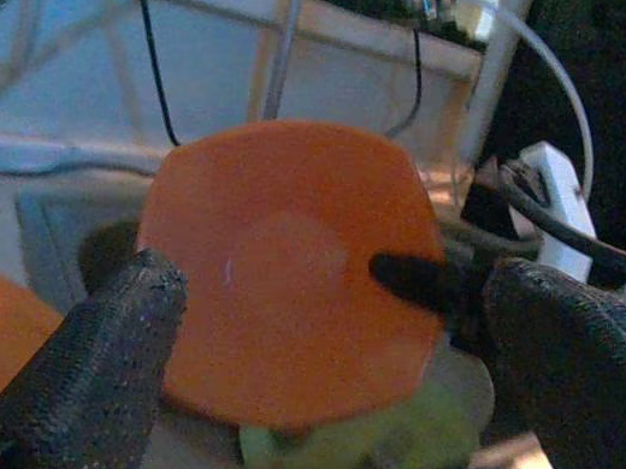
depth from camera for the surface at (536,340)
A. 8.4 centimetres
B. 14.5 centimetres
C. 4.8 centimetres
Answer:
A
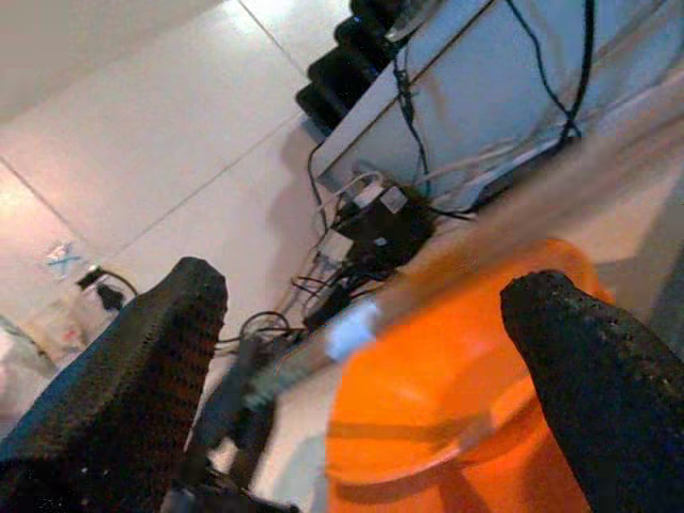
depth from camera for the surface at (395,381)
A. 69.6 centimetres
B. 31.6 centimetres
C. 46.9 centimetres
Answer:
B
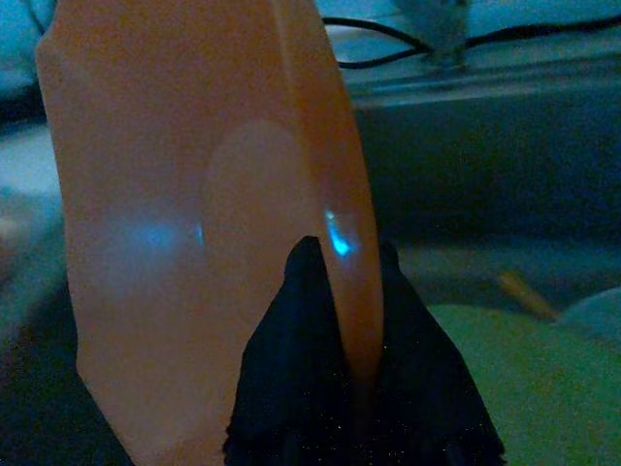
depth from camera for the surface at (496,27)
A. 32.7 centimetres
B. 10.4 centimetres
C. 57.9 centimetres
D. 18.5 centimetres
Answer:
A
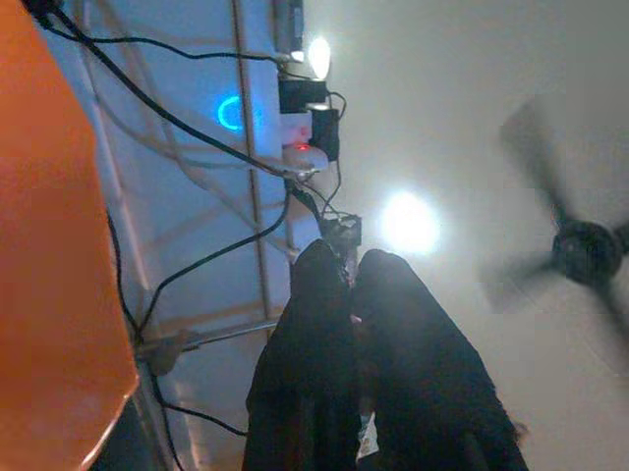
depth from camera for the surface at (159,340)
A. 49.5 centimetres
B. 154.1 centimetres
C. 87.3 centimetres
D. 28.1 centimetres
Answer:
A
